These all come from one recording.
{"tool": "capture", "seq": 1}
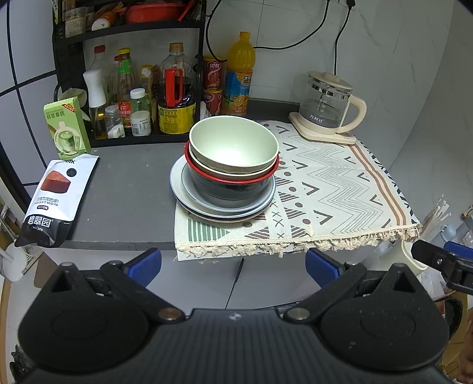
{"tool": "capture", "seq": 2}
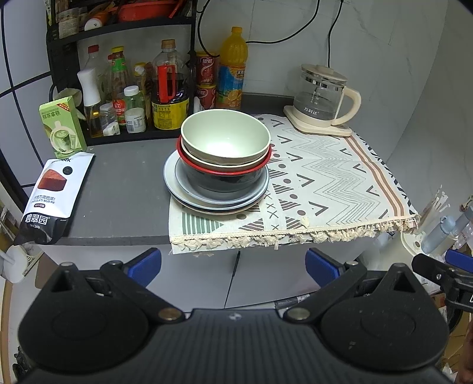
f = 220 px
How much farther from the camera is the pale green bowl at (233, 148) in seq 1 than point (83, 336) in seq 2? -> 14.9 in
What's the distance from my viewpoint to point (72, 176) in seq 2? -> 15.8 in
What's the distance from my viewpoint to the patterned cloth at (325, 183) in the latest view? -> 19.6 in
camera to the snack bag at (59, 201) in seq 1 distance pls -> 13.6 in
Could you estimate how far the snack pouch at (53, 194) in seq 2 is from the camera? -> 13.7 in
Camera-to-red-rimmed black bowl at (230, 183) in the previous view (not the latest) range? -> 12.9 in
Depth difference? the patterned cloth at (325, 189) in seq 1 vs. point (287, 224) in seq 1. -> 3.6 in
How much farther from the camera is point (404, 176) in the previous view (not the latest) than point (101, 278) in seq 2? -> 36.5 in
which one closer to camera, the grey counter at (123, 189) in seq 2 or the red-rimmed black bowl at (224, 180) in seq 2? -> the red-rimmed black bowl
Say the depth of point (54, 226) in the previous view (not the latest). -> 12.4 in
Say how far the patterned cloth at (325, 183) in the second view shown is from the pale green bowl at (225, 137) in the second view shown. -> 10.4 in
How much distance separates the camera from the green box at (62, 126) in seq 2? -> 16.0 in
